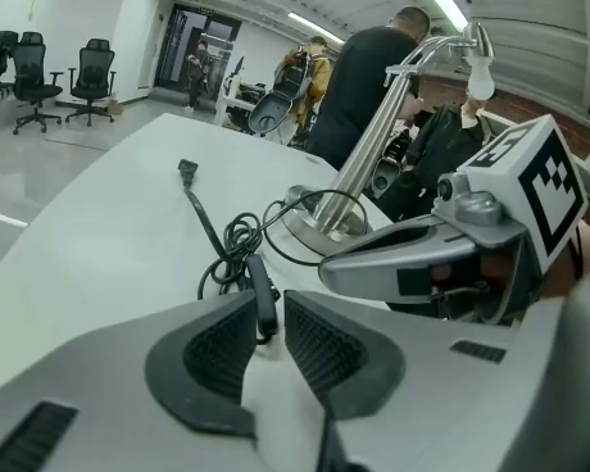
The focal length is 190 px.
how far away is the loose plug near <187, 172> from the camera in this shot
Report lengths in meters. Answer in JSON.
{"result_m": 0.233}

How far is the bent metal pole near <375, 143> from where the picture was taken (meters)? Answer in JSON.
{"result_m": 0.220}

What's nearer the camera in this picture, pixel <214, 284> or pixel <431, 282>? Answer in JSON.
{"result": "pixel <431, 282>"}

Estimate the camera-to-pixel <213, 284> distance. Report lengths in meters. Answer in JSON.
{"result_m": 0.152}

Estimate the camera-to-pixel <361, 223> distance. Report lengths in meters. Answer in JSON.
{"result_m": 0.304}

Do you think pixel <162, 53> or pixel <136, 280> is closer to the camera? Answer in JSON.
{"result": "pixel <136, 280>"}

